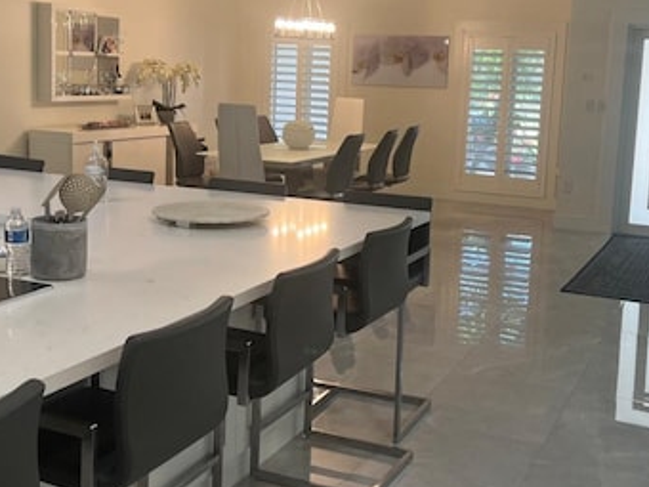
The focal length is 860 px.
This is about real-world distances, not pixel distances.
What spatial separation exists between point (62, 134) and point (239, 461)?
191 inches

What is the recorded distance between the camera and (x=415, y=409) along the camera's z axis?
3769mm

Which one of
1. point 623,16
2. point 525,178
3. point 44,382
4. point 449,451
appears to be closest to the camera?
point 44,382

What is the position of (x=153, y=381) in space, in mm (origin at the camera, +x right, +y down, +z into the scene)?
(-360, 288, 1843)

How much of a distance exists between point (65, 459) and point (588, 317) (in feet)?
13.1

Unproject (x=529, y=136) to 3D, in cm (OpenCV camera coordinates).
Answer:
(222, -116, 922)

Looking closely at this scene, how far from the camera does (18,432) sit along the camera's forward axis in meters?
1.46

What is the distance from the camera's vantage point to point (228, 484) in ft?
9.98

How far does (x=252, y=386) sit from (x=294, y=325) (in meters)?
0.20

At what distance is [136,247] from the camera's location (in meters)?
2.74

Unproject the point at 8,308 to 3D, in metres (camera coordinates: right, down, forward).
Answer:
(-0.75, 0.15, 2.07)

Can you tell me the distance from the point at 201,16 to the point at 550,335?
6.30 metres

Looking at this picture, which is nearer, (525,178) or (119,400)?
(119,400)

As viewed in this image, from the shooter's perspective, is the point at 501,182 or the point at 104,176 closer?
the point at 104,176

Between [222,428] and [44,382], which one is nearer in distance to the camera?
[44,382]

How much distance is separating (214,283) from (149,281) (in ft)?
0.58

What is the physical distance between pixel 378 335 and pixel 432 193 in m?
5.09

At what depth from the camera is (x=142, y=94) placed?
28.9ft

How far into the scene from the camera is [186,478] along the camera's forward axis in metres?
2.72

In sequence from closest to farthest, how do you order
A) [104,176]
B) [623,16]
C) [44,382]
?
1. [44,382]
2. [104,176]
3. [623,16]

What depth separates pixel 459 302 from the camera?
553cm

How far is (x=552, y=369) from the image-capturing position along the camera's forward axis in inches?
172

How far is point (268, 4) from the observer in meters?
10.2
